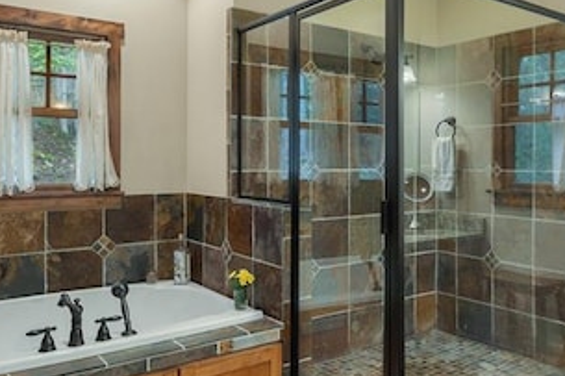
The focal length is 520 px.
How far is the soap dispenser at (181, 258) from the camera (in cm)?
348.8
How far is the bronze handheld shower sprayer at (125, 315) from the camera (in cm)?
295.5
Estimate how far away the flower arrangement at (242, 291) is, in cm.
300.3
